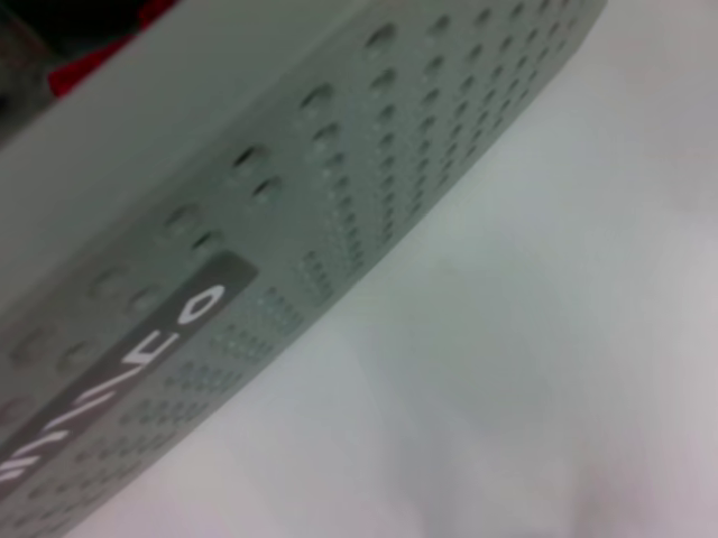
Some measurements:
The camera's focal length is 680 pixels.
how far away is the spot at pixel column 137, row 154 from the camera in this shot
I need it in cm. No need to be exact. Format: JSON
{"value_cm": 5}

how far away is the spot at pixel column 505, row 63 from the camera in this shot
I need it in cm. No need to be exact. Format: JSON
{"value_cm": 14}

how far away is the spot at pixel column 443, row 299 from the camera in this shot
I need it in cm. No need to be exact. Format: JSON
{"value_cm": 20}

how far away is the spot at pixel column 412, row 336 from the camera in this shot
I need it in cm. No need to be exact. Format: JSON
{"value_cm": 20}

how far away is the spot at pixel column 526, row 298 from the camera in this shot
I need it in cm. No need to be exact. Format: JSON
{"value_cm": 20}

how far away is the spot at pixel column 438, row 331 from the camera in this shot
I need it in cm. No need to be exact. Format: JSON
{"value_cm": 20}

